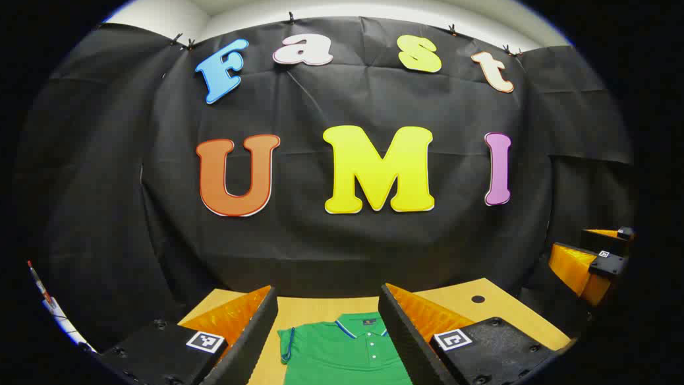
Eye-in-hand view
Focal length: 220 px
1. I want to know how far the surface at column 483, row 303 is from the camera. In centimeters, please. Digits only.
49
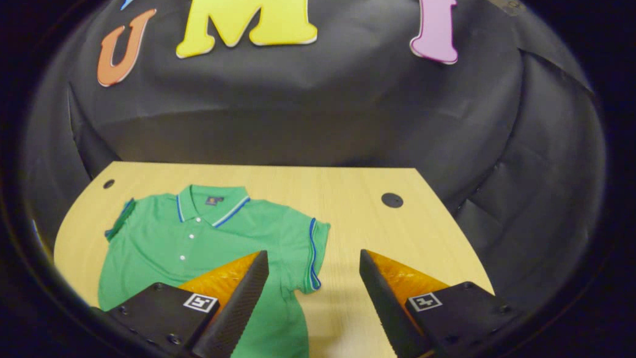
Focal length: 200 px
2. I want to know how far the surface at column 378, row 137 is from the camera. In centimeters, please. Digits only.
49
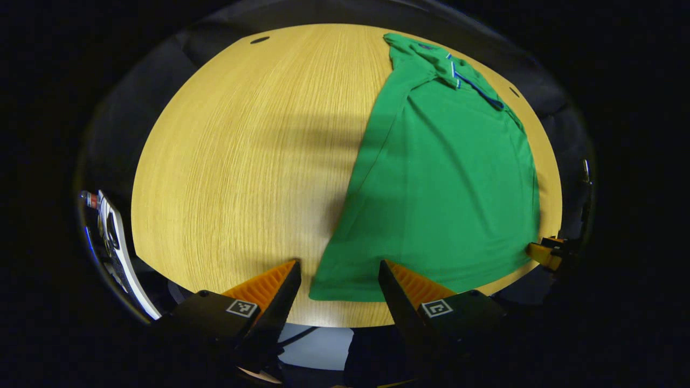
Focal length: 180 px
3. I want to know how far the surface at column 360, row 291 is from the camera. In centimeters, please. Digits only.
15
